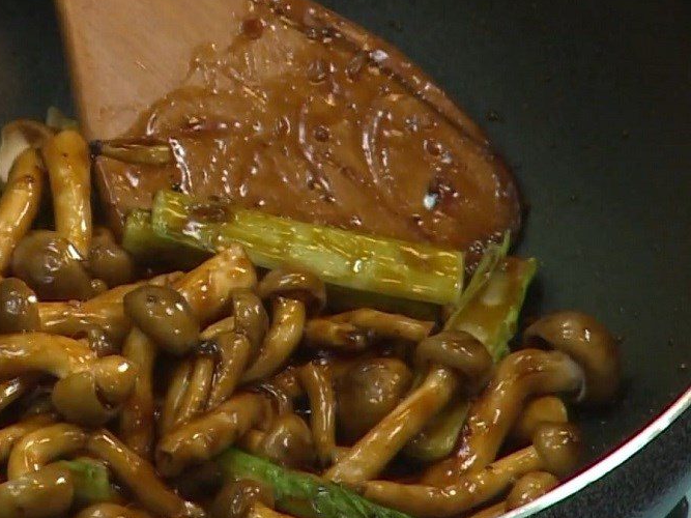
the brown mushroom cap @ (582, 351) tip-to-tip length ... 1.8 centimetres
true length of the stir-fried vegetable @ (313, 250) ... 5.7 centimetres
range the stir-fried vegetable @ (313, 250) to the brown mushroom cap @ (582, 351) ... 5.2 centimetres
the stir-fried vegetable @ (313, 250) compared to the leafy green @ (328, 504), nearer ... the leafy green
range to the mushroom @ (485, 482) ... 31.4 centimetres
